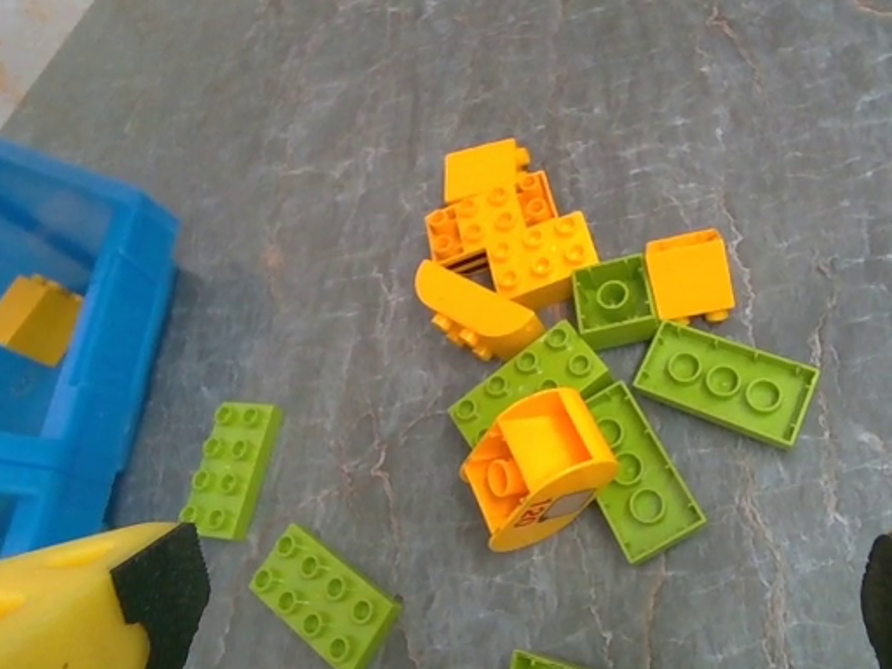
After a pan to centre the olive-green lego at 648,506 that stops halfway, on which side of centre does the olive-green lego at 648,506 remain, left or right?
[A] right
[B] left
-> [A] right
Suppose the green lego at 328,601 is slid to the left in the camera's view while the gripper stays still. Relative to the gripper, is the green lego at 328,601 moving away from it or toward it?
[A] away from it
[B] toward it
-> [A] away from it
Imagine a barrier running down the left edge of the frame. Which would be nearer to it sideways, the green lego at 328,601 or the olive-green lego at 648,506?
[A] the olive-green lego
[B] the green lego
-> [B] the green lego
